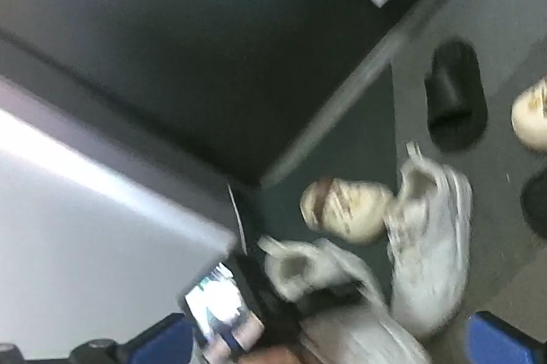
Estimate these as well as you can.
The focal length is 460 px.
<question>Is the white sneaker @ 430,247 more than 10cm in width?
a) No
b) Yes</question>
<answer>b</answer>
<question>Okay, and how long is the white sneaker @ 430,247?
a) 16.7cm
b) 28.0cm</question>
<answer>b</answer>
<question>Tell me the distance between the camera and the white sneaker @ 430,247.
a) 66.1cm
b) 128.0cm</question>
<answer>a</answer>
